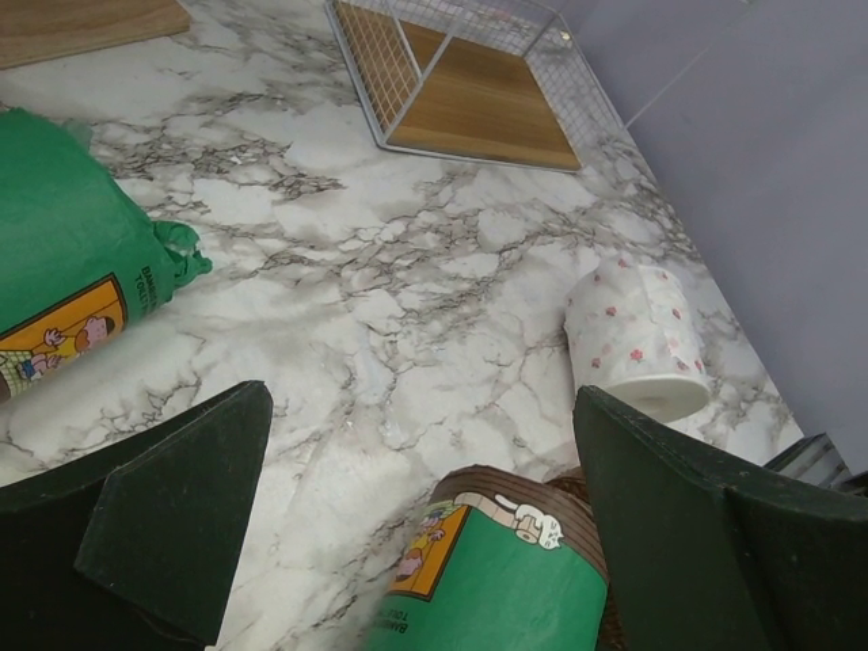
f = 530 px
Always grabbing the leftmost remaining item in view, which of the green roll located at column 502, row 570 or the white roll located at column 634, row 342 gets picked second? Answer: the white roll
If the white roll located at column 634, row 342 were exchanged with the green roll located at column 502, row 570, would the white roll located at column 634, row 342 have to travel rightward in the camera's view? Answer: no
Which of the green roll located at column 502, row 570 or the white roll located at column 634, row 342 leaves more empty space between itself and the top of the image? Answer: the green roll
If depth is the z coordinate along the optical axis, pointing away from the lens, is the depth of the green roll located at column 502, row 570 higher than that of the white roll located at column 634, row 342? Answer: no
